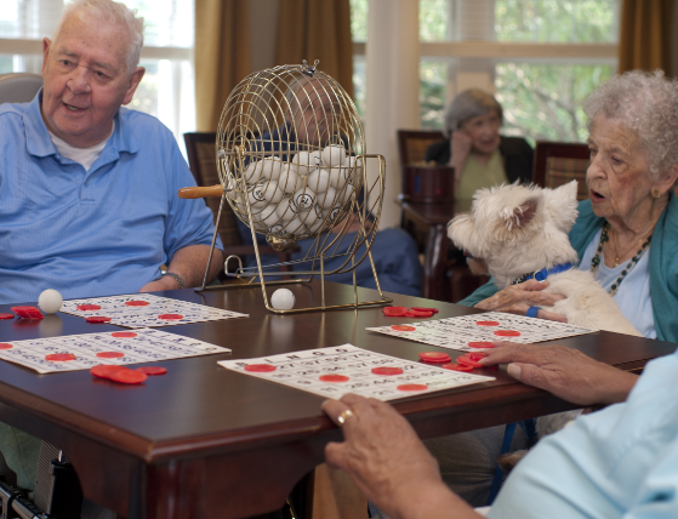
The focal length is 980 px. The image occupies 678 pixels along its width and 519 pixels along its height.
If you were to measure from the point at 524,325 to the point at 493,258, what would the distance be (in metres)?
0.36

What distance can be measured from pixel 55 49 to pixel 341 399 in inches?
56.7

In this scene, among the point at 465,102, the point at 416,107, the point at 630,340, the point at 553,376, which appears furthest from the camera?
the point at 416,107

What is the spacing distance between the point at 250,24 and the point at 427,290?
3068 millimetres

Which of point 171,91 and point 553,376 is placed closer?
point 553,376

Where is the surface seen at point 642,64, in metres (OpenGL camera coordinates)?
(2.07, 1.33, -6.63)

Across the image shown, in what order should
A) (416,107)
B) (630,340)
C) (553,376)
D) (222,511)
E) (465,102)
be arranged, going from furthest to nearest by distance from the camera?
(416,107) → (465,102) → (630,340) → (553,376) → (222,511)

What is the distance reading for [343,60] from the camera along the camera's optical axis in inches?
246

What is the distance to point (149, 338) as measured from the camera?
1.50 meters

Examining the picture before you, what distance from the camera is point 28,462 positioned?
5.64 ft

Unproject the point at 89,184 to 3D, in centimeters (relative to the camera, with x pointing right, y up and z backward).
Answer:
(-56, 17, -223)

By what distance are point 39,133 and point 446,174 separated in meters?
2.23

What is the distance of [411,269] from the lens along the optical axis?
3.67m

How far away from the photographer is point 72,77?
85.8 inches

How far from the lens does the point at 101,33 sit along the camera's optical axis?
222 cm

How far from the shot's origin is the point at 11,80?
8.43 feet

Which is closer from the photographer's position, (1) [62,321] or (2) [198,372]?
(2) [198,372]

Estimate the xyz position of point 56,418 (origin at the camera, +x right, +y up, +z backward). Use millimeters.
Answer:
(-312, -176, -1092)

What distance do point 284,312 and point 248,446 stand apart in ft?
2.43

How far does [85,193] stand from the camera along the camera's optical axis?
86.9 inches

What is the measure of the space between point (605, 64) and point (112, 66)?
5347 millimetres

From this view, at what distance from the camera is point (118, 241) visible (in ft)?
7.28
